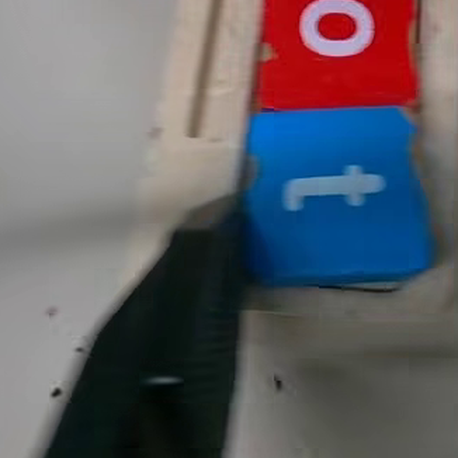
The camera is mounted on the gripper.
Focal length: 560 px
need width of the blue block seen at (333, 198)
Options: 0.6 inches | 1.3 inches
1.3 inches

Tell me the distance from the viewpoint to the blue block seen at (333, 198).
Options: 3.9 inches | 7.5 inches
3.9 inches

